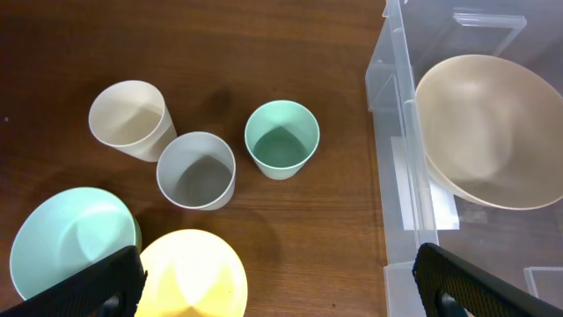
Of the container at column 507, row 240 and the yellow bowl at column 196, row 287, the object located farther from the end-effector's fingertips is the container.
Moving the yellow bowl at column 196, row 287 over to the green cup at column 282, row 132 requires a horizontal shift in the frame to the right.
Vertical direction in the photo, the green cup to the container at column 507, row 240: down.
